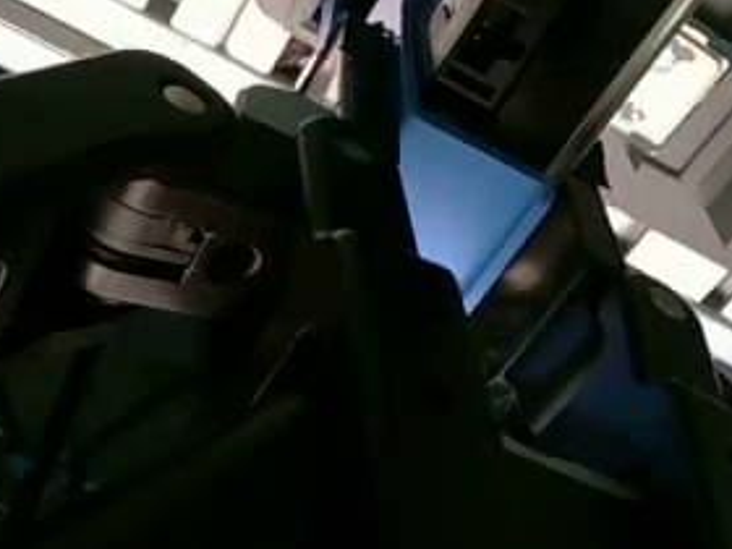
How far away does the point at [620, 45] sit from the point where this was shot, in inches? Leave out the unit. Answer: 4.9
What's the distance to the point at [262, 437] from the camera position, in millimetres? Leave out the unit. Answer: 82
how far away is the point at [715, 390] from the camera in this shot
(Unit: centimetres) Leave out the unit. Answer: 11.3
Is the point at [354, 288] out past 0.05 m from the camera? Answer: Yes
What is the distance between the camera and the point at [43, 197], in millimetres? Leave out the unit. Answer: 90
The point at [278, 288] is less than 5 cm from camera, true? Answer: No
